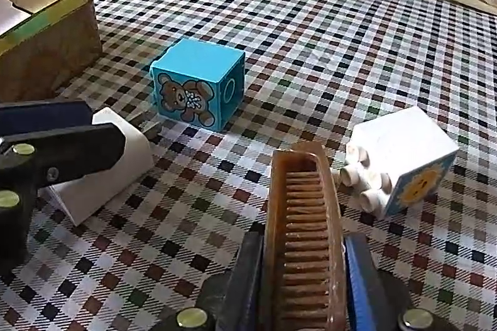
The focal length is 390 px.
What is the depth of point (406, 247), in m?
0.156
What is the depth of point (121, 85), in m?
0.211
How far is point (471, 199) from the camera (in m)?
0.178
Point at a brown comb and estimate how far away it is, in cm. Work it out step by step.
Position in the image: (304, 252)
Endpoints: (263, 247), (344, 249)
Apparent size = sqrt((344 - 263)^2 + (249 - 247)^2) = 81 px
Actual size ≈ 2.4 cm
Depth = focal length * actual size / apparent size = 390 * 2.4 / 81 = 11.6 cm
